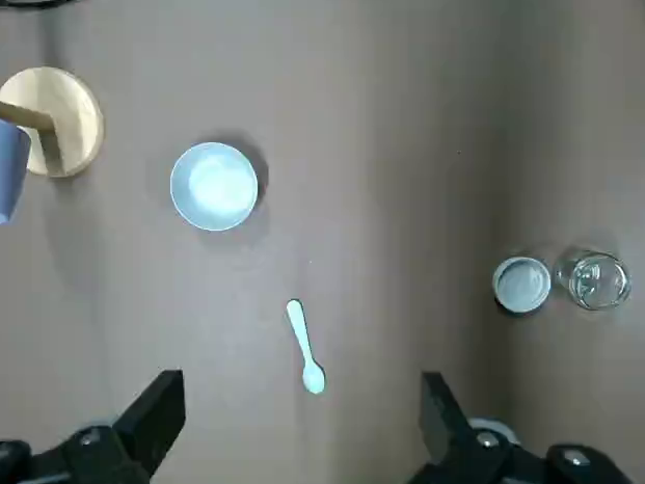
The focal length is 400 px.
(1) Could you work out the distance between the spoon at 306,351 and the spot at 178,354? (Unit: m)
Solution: Approximately 0.201 m.
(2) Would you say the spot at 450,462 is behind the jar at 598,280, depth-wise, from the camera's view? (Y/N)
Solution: N.
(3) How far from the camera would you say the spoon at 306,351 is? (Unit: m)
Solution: Approximately 0.625 m.
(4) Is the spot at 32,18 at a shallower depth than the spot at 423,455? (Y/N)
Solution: Y.
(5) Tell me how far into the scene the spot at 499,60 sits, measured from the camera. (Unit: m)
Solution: Approximately 0.572 m.
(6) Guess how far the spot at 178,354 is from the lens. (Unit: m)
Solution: Approximately 0.626 m.
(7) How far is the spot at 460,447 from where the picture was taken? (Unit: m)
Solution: Approximately 0.094 m.
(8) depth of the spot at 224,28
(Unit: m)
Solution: Approximately 0.563 m.
